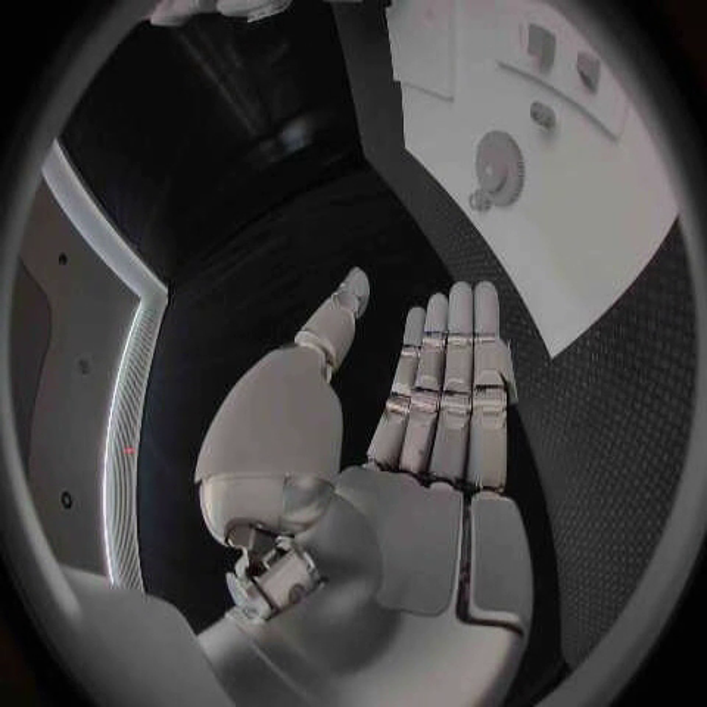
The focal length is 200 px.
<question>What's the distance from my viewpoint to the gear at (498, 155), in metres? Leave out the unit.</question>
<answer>0.118</answer>
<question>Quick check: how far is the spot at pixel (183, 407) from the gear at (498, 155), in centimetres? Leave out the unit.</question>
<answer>147.1</answer>
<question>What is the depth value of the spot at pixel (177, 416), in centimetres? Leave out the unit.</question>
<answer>93.0</answer>
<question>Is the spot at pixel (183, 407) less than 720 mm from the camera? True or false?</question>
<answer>false</answer>
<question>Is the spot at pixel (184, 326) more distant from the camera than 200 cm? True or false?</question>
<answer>false</answer>
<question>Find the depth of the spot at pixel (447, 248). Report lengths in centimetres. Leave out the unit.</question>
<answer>28.8</answer>
